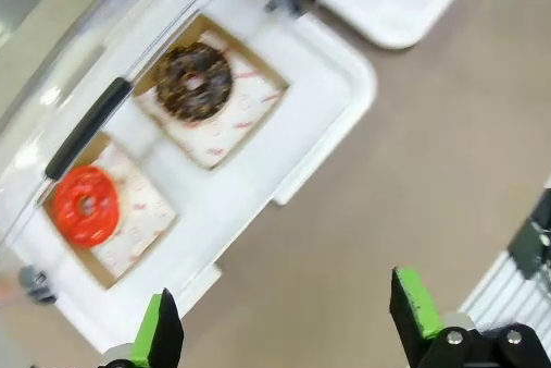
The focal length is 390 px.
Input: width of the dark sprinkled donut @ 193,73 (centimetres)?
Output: 8.9 cm
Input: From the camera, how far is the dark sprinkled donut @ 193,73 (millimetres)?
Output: 432 mm
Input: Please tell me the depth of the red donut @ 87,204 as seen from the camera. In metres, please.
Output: 0.437 m
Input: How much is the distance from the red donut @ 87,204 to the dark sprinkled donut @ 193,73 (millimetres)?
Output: 196 mm
